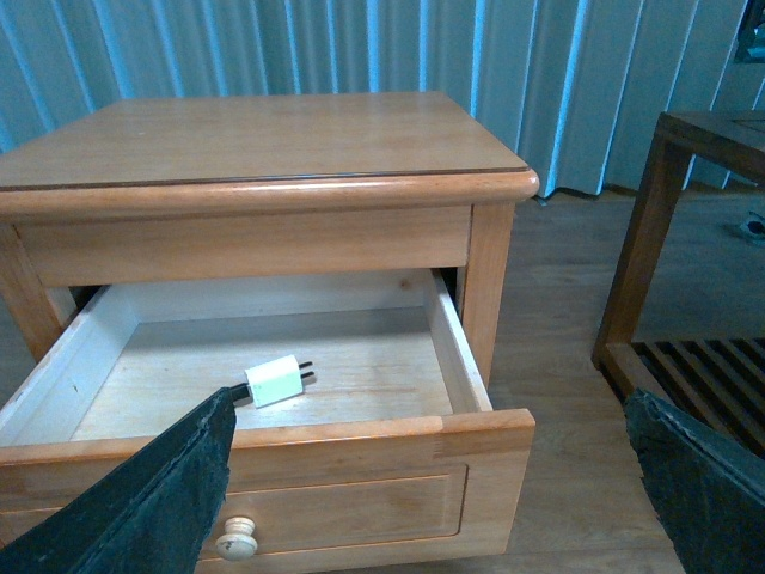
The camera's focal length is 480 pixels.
For the drawer @ (359, 437), what's the left/right correction for the gripper? Measure in cm. Answer: left 2.3 cm
To get the drawer @ (359, 437) straight ahead of the gripper, up or down in its camera view? Answer: down
I'd like the distance from the camera to the drawer @ (359, 437). Measure in cm. Answer: 27.5 cm
